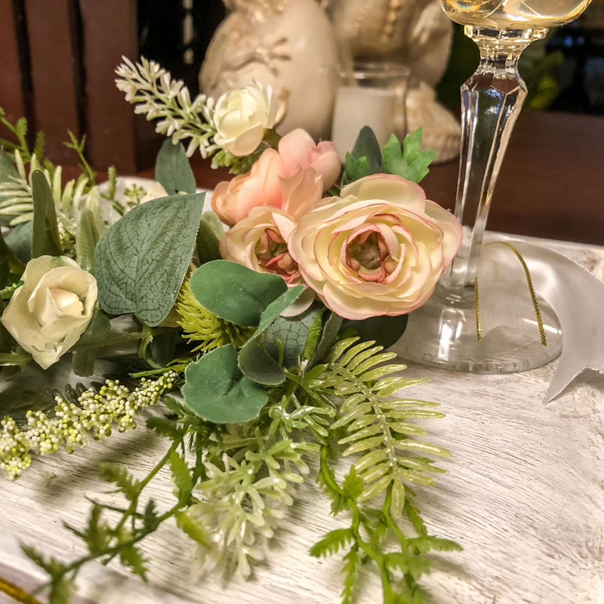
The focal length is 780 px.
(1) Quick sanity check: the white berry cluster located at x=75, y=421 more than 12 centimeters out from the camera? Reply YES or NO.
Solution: YES
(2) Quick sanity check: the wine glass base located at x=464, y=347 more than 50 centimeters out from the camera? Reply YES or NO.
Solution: NO
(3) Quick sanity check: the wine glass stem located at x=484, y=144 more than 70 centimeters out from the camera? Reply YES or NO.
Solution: NO
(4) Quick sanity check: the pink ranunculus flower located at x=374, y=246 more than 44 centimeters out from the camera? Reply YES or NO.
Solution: NO
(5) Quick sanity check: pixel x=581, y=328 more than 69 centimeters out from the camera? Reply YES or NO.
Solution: NO
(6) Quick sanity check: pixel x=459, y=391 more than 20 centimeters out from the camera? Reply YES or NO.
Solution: YES
